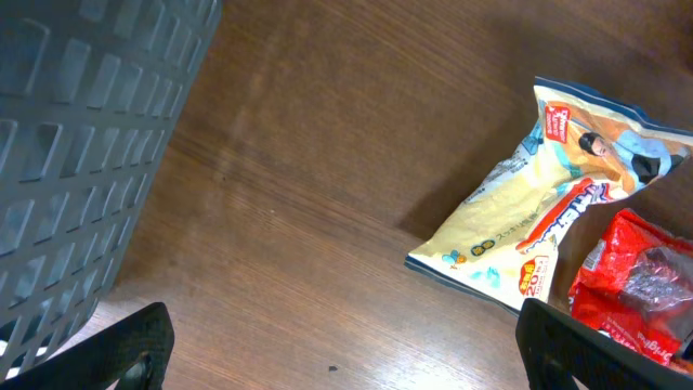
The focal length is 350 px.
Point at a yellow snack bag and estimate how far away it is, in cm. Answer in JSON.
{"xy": [596, 152], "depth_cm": 23.5}
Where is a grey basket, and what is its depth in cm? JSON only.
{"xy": [102, 55], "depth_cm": 15.8}
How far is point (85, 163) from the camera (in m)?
0.179
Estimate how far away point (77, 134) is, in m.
0.164
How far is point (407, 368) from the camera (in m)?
0.338
